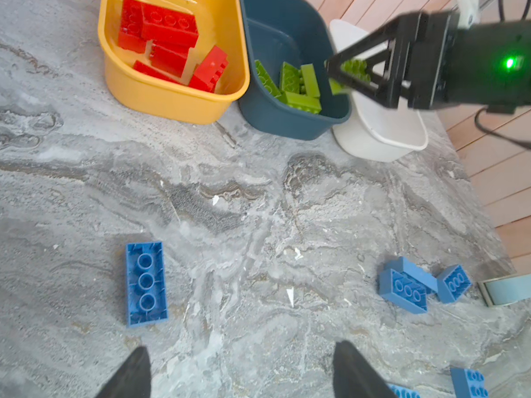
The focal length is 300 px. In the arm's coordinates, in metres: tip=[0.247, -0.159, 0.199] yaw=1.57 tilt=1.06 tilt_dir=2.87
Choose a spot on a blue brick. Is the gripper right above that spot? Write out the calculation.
Blue brick: at (146, 272)
Spot straight below the gripper: (143, 367)
Gap right in the image ≈ -0.012 m
Gap up in the image ≈ 0.066 m
Image right, in the arm's axes = (cos(yaw), sin(yaw)) = (cos(1.57), sin(1.57)) = (0.001, 1.000)
Image up, in the arm's axes = (-sin(yaw), cos(yaw)) = (-1.000, 0.001)
Move = gap right · image right + gap up · image up = -0.012 · (0.001, 1.000) + 0.066 · (-1.000, 0.001) = (-0.066, -0.012) m
Goal = tip + move = (0.247, -0.159) + (-0.066, -0.012) = (0.181, -0.171) m
Length of the move = √((-0.066)² + (-0.012)²) = 0.067 m
Lined up (within 0.02 m)? 0.067 ≥ 0.02, so no
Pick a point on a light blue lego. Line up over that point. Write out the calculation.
Light blue lego: at (414, 396)
Spot straight below the gripper: (143, 367)
Gap right in the image ≈ 0.299 m
Gap up in the image ≈ -0.026 m
Image right, in the arm's axes = (cos(yaw), sin(yaw)) = (cos(1.57), sin(1.57)) = (0.001, 1.000)
Image up, in the arm's axes = (-sin(yaw), cos(yaw)) = (-1.000, 0.001)
Move = gap right · image right + gap up · image up = 0.299 · (0.001, 1.000) + (-0.026) · (-1.000, 0.001) = (0.026, 0.299) m
Goal = tip + move = (0.247, -0.159) + (0.026, 0.299) = (0.273, 0.140) m
Length of the move = √(0.026² + 0.299²) = 0.300 m
Lined up before moving (within 0.02 m)? 0.300 ≥ 0.02, so no
